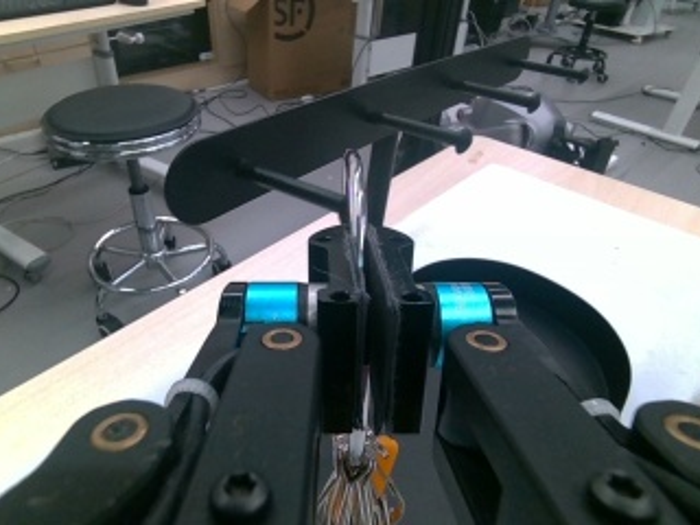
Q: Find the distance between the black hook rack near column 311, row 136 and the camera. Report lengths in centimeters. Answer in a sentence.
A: Looking through the camera, the black hook rack near column 311, row 136 is about 16.0 cm away.
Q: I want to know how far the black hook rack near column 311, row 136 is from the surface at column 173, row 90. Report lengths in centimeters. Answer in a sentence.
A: Between the black hook rack near column 311, row 136 and the surface at column 173, row 90, the distance is 102.7 cm.
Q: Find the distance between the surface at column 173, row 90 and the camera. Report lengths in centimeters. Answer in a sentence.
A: Relative to the camera, the surface at column 173, row 90 sits at a depth of 104.7 cm.
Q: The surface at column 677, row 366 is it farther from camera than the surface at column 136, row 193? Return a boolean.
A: False
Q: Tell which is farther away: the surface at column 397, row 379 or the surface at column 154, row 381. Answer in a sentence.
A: From the camera's viewpoint, the farther of the surface at column 397, row 379 and the surface at column 154, row 381 is the surface at column 154, row 381.
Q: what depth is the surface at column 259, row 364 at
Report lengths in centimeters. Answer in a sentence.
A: The distance between the lens and the surface at column 259, row 364 is 6.8 cm.
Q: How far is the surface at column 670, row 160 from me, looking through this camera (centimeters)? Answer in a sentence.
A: The camera sees the surface at column 670, row 160 at a depth of 218.5 cm.
